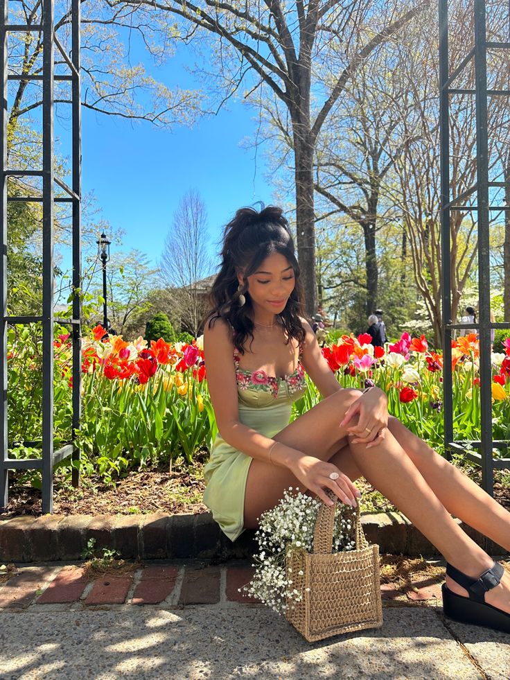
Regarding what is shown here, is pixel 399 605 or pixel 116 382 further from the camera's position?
pixel 116 382

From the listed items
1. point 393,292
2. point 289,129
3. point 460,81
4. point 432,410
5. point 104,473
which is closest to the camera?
point 104,473

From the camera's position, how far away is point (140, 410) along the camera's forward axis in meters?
2.80

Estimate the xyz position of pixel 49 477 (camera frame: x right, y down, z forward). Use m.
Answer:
(-0.86, 0.58, 2.19)

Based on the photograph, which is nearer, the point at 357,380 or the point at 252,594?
the point at 252,594

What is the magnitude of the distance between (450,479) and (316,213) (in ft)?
35.1

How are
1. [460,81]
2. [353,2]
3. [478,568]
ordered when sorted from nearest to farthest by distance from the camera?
[478,568] → [353,2] → [460,81]

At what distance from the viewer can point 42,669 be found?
137 centimetres

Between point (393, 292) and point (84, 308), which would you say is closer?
point (84, 308)

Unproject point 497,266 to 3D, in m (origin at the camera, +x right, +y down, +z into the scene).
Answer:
(5.17, -1.56, 11.06)

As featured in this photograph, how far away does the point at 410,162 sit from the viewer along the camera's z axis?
7324mm

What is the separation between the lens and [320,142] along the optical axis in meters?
9.35

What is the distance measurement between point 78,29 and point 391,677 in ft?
10.1

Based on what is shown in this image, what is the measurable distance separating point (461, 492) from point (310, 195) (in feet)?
23.2

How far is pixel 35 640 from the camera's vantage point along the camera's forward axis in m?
1.52

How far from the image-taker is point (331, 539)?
4.82 feet

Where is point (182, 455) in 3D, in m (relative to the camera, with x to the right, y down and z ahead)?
(-0.41, 0.65, 2.95)

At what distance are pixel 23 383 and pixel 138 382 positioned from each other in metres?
1.11

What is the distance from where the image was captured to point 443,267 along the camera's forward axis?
278cm

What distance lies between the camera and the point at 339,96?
7.24 meters

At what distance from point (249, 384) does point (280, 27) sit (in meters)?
2.01

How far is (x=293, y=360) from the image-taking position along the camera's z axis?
220 cm

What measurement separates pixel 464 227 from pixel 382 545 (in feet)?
27.5
